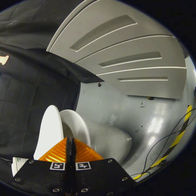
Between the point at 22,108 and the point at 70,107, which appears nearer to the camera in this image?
the point at 22,108

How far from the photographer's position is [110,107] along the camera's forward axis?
0.696 meters

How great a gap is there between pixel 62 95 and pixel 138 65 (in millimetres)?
1013

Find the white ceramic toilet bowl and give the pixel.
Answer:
(98,136)

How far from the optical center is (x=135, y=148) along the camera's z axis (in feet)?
1.451

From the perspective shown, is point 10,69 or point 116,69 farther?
point 10,69

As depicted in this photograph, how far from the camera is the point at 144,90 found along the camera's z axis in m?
0.376

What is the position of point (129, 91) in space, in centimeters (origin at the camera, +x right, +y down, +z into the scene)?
(17.8, -4.1, 47.3)

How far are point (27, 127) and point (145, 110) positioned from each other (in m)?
1.173

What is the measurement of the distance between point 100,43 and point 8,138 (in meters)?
1.303

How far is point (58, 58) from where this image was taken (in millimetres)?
932

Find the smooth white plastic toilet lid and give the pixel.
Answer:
[49, 132]

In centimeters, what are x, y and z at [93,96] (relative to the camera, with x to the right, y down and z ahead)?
(-4.5, -1.4, 86.9)

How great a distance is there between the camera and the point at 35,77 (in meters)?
0.862

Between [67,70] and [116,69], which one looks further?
[67,70]

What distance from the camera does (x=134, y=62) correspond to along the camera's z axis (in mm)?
229

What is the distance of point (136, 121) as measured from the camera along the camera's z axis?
1.718 feet

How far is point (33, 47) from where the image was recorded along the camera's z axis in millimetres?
667

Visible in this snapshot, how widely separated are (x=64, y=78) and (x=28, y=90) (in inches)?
19.76
